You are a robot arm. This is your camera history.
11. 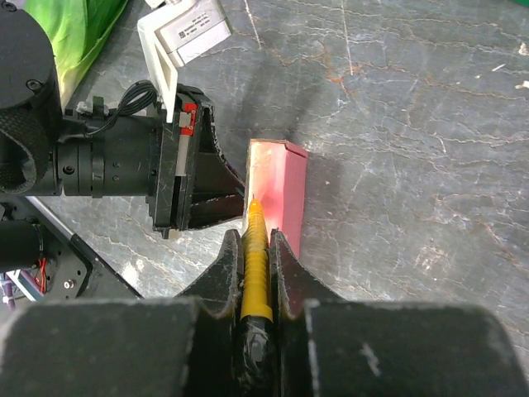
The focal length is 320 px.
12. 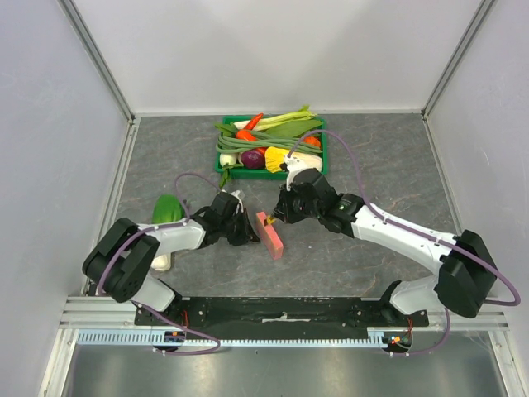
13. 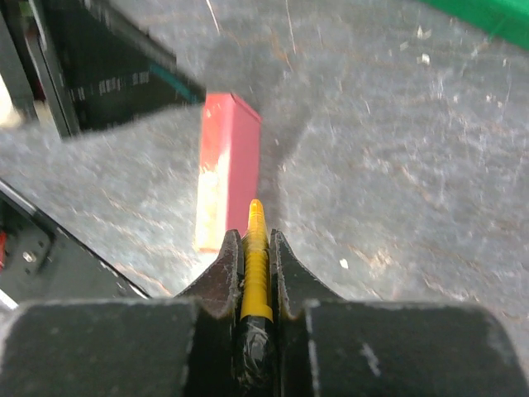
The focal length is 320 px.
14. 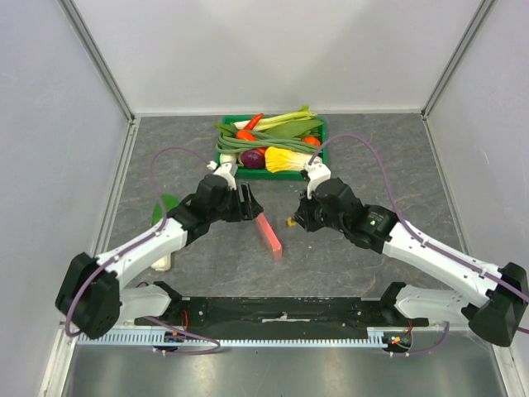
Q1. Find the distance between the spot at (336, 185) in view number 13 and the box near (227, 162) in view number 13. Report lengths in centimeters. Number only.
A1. 12

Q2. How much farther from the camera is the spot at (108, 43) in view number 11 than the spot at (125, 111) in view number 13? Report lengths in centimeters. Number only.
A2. 18

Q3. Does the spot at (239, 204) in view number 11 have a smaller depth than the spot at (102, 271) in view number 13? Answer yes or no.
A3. yes

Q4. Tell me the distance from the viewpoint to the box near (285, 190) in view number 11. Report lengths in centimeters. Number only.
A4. 23

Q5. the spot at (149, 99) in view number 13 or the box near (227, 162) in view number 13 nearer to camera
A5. spot at (149, 99) in view number 13

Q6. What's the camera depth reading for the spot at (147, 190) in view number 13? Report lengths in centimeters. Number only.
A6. 37

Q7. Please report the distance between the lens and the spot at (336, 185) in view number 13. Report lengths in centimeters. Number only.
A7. 31

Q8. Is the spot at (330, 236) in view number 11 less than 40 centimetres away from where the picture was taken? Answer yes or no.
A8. yes

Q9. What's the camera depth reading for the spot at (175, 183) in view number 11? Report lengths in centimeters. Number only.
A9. 22

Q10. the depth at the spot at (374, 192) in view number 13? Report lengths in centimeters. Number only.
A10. 30

